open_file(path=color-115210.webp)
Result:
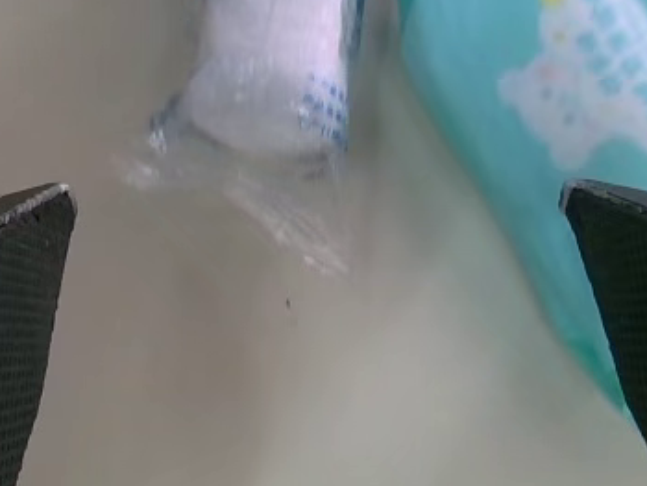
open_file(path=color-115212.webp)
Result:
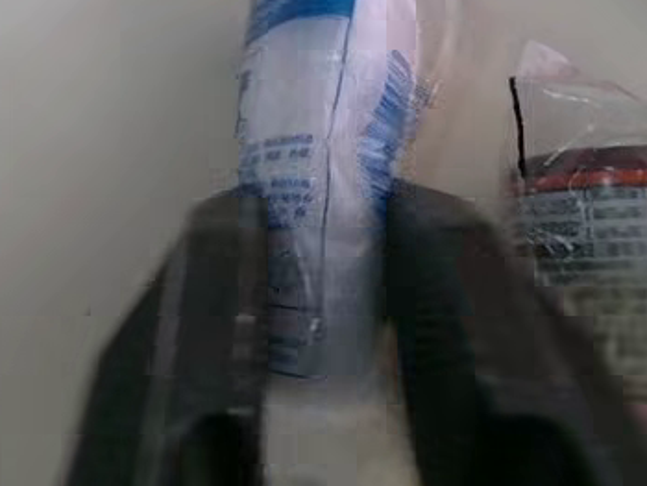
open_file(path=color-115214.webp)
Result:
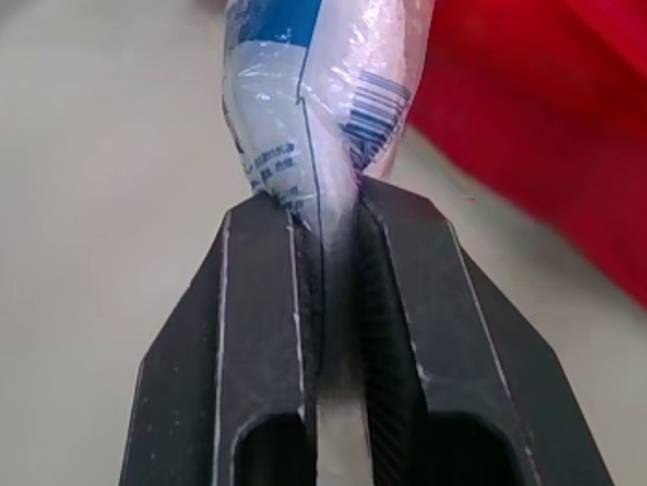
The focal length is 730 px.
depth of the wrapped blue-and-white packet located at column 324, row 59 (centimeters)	9.0
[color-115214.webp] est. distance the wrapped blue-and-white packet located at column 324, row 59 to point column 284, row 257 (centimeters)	3.0
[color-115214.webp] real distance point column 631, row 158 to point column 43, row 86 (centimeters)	18.6
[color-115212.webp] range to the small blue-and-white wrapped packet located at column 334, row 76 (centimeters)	8.9
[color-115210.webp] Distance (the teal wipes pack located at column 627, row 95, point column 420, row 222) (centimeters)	4.5
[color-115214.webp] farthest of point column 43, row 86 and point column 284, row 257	point column 43, row 86
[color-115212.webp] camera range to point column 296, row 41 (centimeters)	9.2
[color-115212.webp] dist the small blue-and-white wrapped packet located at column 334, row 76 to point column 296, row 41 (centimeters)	0.8
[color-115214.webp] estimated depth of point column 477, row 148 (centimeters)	19.8
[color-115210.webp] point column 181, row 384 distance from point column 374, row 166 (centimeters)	5.8
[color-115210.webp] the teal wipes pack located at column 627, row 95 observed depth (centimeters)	14.0
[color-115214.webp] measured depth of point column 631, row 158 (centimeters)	18.4
